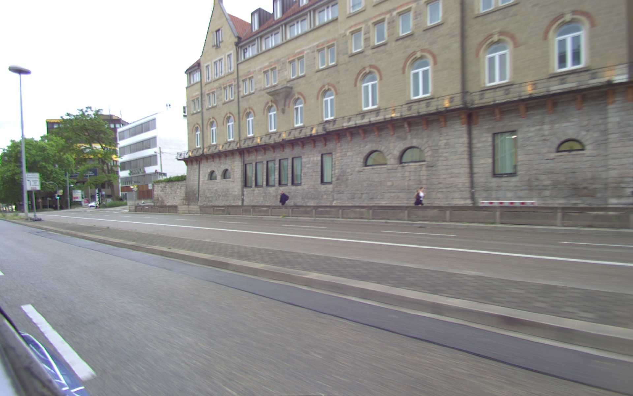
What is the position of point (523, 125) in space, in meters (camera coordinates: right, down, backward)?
(10.90, -3.56, -16.91)

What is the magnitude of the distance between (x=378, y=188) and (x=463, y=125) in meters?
6.18

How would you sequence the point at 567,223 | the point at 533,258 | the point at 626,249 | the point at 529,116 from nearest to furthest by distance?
the point at 533,258 < the point at 626,249 < the point at 567,223 < the point at 529,116

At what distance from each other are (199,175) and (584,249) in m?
35.5

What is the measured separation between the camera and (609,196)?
1470cm

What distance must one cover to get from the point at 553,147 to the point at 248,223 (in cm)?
1671

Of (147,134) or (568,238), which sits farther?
(147,134)

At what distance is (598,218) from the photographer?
39.7 ft

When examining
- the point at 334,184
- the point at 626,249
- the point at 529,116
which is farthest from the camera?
the point at 334,184

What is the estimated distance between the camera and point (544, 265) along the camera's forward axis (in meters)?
6.55

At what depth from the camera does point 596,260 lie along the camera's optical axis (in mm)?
7026

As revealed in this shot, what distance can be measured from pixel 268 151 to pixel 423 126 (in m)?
14.8

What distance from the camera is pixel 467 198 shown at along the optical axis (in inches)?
713

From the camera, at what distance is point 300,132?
89.6 ft

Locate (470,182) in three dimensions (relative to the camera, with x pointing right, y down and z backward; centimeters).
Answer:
(877, -79, -1815)

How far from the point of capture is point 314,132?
26.5 meters

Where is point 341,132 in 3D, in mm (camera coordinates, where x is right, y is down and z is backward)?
(2080, -4395, -23183)

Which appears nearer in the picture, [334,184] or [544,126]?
[544,126]

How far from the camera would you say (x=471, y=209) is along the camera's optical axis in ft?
49.1

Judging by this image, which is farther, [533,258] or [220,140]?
[220,140]

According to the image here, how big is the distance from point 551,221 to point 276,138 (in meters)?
21.4

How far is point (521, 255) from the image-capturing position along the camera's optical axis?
7656 millimetres

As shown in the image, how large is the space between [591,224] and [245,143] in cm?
2680
